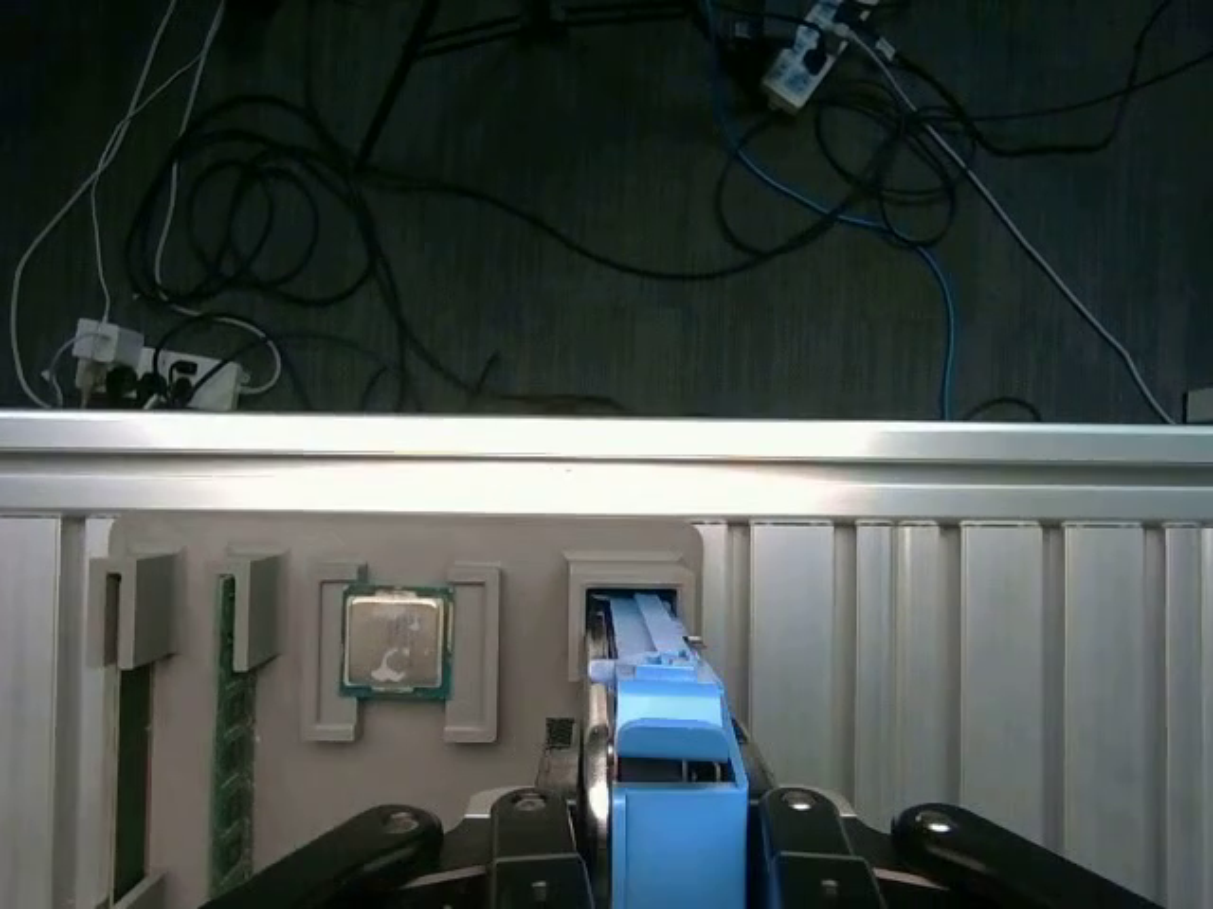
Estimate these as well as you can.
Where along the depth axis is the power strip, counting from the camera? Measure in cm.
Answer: About 106.5 centimetres
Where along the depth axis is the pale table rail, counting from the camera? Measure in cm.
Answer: About 27.5 centimetres
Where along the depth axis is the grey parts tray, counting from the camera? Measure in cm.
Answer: About 25.8 centimetres
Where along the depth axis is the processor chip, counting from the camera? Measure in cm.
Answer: About 24.9 centimetres
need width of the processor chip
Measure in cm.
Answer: About 3.6 centimetres
